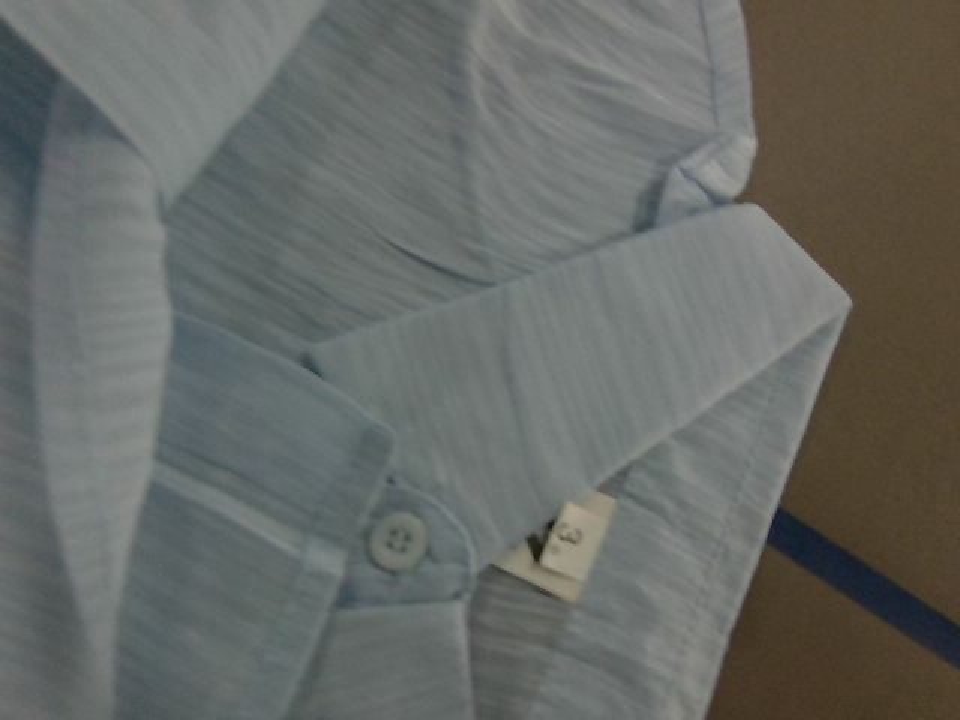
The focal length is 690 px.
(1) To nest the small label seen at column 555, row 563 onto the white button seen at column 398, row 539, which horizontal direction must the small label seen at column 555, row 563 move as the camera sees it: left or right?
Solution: left
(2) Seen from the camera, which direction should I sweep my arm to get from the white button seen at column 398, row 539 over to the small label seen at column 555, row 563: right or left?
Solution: right
